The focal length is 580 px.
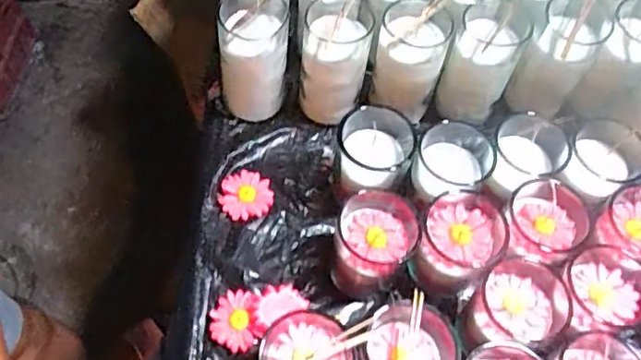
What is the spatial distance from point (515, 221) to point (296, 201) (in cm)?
21.0

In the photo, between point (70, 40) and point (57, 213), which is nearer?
point (57, 213)

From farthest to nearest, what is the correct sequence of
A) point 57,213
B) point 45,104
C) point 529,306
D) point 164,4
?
point 45,104
point 57,213
point 164,4
point 529,306

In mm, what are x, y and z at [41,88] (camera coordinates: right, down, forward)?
(-733, -241, 1515)

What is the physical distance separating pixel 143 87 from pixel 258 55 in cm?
105.8

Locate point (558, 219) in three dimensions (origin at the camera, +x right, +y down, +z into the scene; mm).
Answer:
(212, 35, 514)

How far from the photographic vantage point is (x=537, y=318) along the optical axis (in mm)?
462

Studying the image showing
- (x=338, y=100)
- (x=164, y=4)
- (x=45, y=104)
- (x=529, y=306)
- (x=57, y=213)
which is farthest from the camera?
(x=45, y=104)

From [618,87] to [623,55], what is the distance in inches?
1.32

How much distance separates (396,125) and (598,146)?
0.20m

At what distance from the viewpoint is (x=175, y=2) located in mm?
967

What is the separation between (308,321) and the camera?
449 mm

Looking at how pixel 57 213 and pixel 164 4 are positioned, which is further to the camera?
pixel 57 213

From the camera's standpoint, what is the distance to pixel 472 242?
0.50 meters

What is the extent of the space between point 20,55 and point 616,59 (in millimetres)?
1436

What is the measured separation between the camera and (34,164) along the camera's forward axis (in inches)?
53.66

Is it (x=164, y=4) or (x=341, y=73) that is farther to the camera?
(x=164, y=4)

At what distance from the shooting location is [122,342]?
1.12 m

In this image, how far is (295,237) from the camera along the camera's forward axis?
1.842 feet

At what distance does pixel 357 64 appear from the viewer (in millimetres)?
555

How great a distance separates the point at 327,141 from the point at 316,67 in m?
0.10

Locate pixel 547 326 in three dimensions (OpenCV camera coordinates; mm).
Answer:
(184, 119, 469)

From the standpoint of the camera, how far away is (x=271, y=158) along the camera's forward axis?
60.2cm
